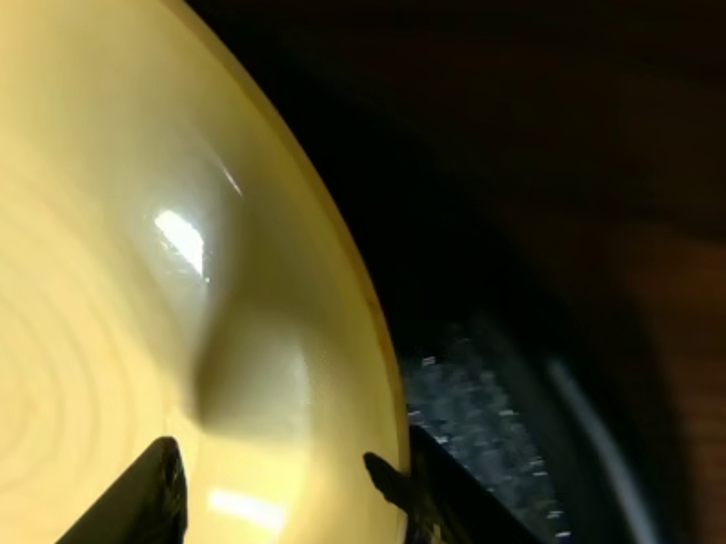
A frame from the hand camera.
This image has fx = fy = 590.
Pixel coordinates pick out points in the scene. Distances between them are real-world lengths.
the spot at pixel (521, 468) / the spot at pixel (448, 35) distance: 7.9 centimeters
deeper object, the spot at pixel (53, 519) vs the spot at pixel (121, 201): The spot at pixel (53, 519)
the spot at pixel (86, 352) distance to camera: 9.9 centimeters
